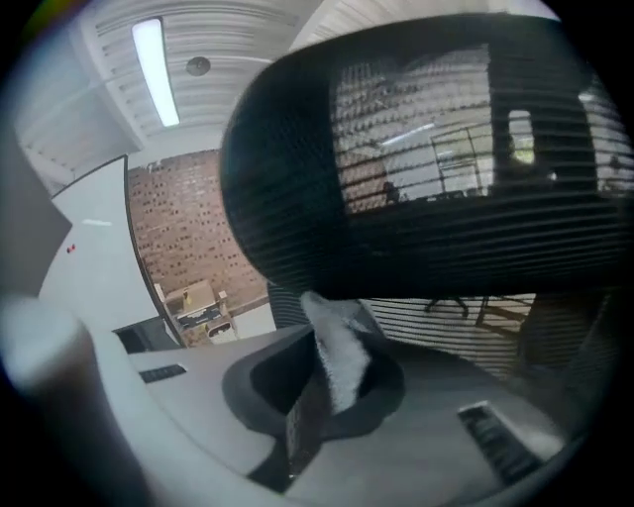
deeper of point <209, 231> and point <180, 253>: point <209, 231>
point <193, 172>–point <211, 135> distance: 2.2 ft
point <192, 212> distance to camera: 5.8 ft
